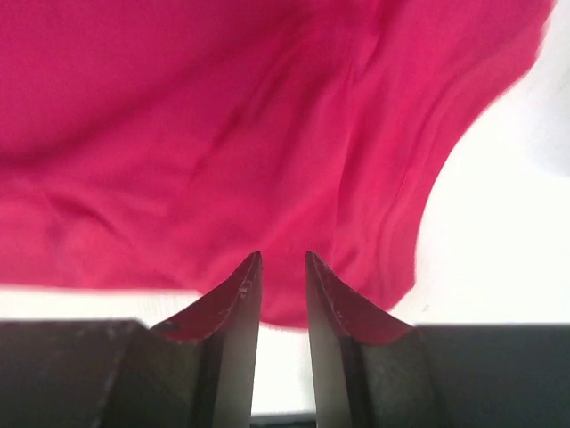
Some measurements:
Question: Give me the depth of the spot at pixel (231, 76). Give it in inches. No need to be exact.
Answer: Approx. 7 in

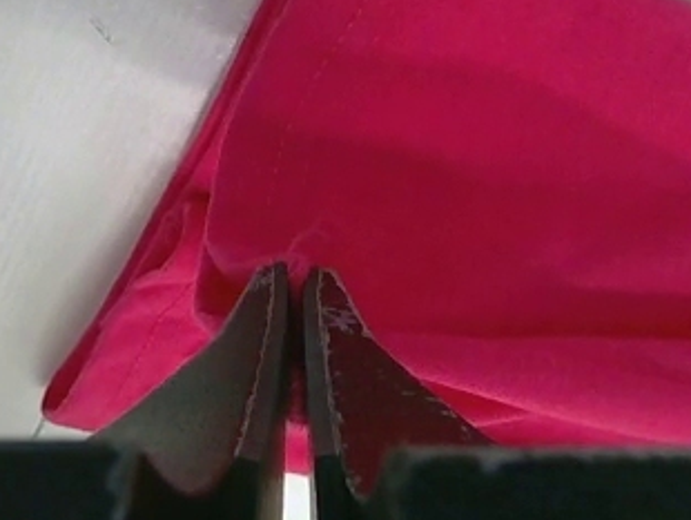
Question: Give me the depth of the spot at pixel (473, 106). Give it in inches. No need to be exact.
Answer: Approx. 8 in

